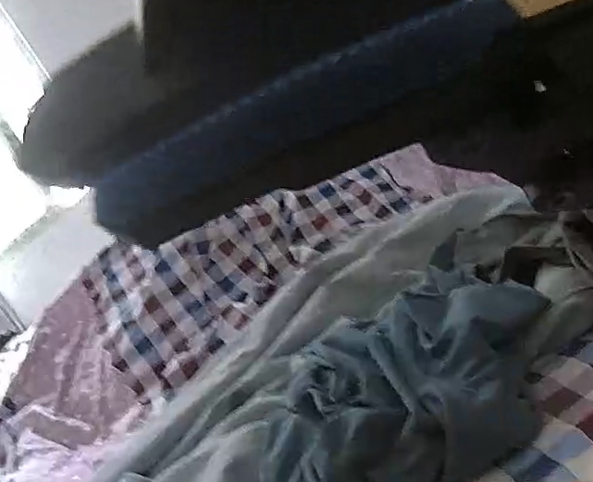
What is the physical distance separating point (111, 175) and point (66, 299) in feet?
3.222

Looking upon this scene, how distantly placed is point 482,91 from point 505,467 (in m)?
0.294

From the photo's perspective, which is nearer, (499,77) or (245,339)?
(499,77)

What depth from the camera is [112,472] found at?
580 mm

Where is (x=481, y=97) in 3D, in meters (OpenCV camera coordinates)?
(0.024, -0.020, 0.071)

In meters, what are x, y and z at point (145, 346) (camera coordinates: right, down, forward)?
(-0.228, 0.156, 0.831)

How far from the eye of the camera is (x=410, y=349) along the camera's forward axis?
0.394 meters

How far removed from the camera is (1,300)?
51.15 inches

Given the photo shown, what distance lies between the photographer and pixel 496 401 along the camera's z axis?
0.316 meters

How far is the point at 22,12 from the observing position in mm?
1353

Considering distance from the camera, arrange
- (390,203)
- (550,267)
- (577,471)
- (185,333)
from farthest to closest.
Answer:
1. (390,203)
2. (185,333)
3. (550,267)
4. (577,471)

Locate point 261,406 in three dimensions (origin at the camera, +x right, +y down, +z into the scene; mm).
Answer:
(-34, 162, 541)

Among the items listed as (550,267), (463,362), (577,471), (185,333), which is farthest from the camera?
(185,333)

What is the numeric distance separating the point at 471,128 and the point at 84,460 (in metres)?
0.752

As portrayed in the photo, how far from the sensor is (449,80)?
66mm

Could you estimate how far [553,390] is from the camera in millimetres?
347

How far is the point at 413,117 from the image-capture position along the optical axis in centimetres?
6.9

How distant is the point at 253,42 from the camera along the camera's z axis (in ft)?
0.183

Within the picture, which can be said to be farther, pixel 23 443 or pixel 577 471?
pixel 23 443

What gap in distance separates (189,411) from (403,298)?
13.05 inches

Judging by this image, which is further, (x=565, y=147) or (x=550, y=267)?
(x=550, y=267)

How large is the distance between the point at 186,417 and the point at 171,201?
0.604 metres

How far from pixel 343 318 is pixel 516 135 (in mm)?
561
